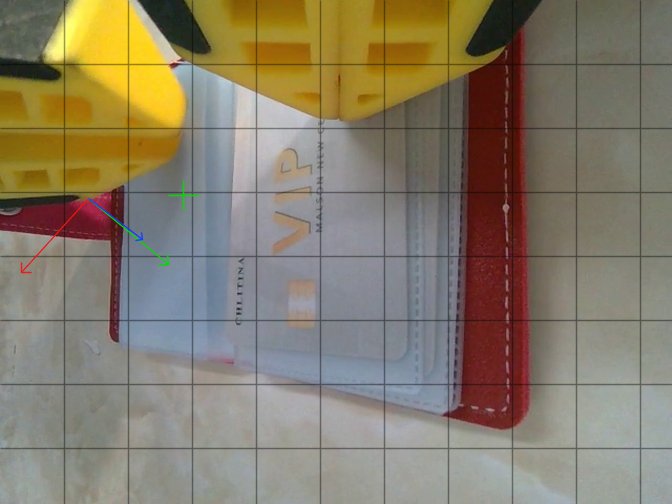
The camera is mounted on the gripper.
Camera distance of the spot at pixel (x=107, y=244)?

186 mm

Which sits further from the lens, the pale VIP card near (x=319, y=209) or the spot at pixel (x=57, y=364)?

the spot at pixel (x=57, y=364)

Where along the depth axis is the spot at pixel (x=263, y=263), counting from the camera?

105 mm

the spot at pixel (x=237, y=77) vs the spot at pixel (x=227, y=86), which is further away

the spot at pixel (x=227, y=86)

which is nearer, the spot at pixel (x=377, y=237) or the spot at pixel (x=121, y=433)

the spot at pixel (x=377, y=237)

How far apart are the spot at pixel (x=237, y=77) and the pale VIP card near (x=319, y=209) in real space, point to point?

34 mm

